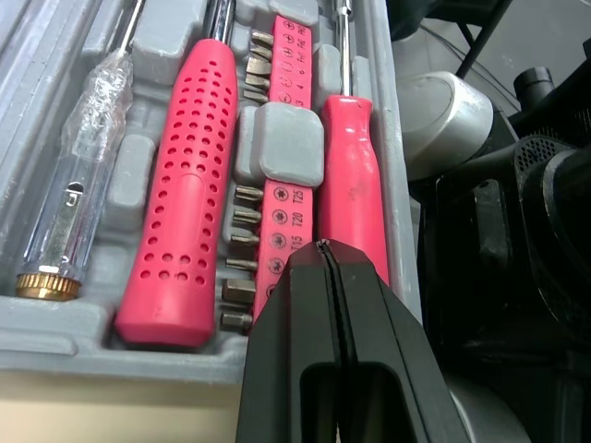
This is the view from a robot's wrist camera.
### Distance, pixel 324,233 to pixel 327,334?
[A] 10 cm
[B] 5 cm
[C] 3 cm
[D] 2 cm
B

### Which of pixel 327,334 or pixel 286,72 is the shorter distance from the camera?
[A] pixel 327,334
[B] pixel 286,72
A

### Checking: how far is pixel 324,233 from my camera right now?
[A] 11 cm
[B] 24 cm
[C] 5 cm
A

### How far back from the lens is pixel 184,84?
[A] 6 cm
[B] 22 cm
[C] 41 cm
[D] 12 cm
D

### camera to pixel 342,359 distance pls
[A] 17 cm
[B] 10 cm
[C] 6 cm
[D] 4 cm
C

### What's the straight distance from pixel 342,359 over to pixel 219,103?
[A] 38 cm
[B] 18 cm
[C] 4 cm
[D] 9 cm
D

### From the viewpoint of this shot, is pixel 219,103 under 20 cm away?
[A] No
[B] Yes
B

